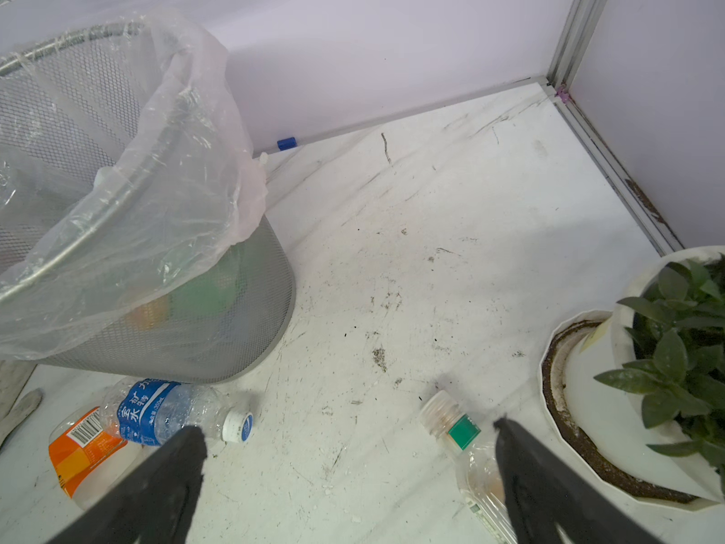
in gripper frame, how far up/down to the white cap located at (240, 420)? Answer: down by 20.1 cm
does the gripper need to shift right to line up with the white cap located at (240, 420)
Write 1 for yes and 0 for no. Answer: 0
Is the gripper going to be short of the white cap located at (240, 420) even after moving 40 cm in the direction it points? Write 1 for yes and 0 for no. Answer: 0
